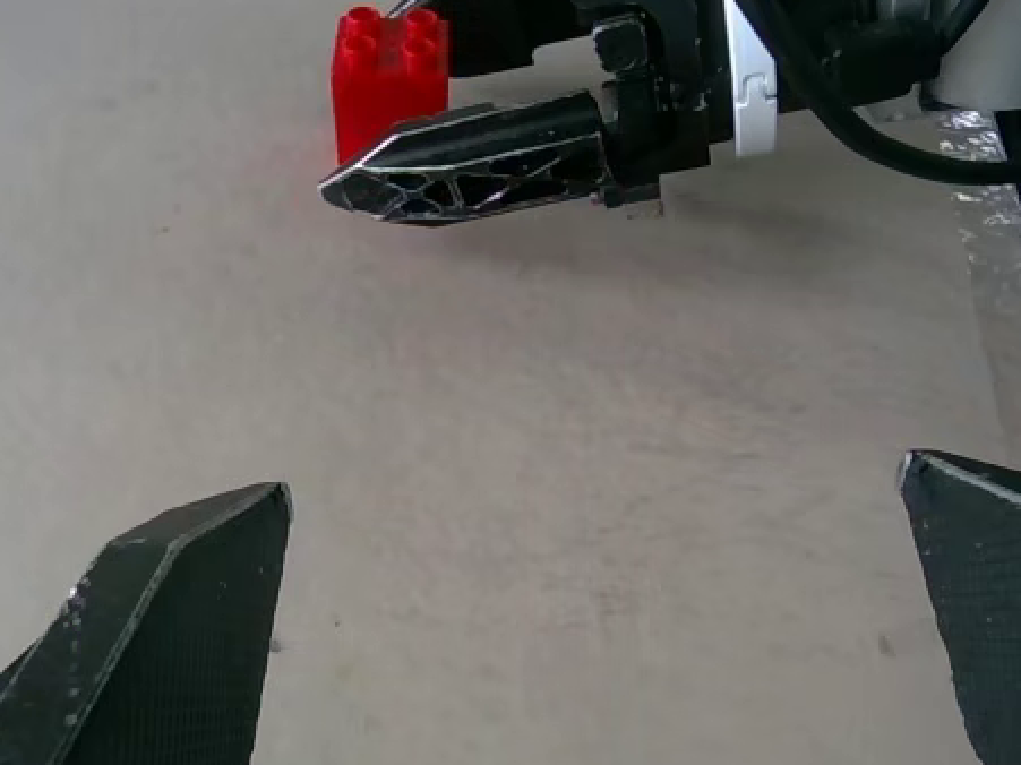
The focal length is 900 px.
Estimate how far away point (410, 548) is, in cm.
18.9
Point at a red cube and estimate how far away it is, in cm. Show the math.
Position in the image: (392, 78)
Endpoints: (329, 86), (447, 86)
Apparent span = 447 - 329 = 118 px
True span: about 3.2 cm
Depth = focal length * true span / apparent span = 900 * 3.2 / 118 = 24.4 cm
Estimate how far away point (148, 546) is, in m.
0.076
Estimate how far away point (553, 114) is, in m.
0.214
